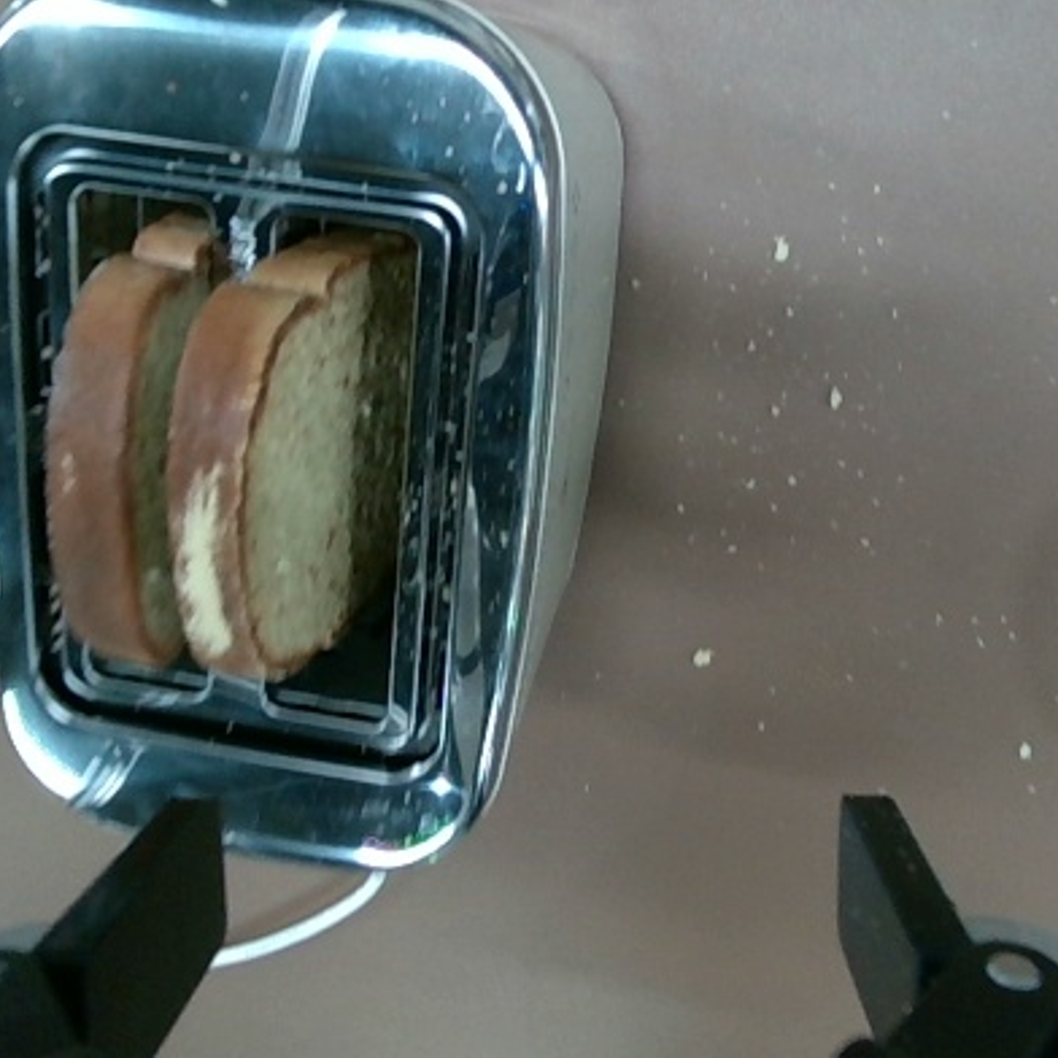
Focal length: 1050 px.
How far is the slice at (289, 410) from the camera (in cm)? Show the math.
Real size: about 10.6 cm
Opposite edges: (272, 679), (301, 243)
Size in pixels = sqrt((301 - 272)^2 + (679 - 243)^2) = 437 px
Distance = focal length * real size / size in pixels = 1050 * 10.6 / 437 = 25.5 cm
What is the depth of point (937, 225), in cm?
41.0
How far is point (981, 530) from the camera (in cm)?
44.3
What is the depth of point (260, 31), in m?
0.236
